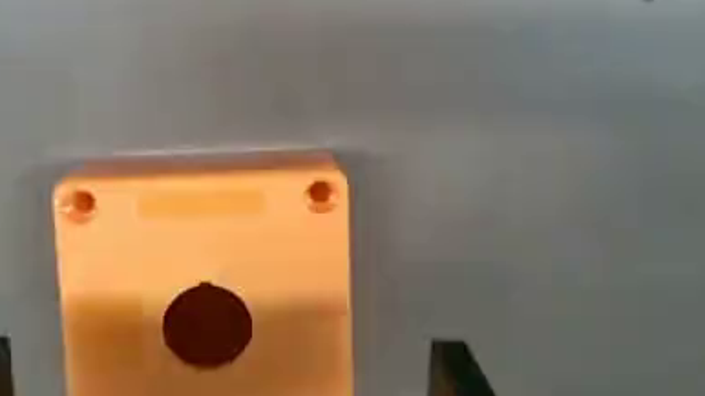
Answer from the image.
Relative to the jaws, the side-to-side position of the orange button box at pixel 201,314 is 0.007 m left.
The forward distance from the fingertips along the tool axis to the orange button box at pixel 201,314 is 0.019 m.
